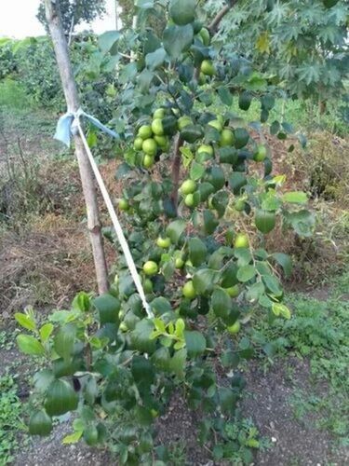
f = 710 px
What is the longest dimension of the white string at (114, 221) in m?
0.52 m
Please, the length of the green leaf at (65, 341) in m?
0.07 m
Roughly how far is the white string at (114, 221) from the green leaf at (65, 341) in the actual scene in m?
0.43 m
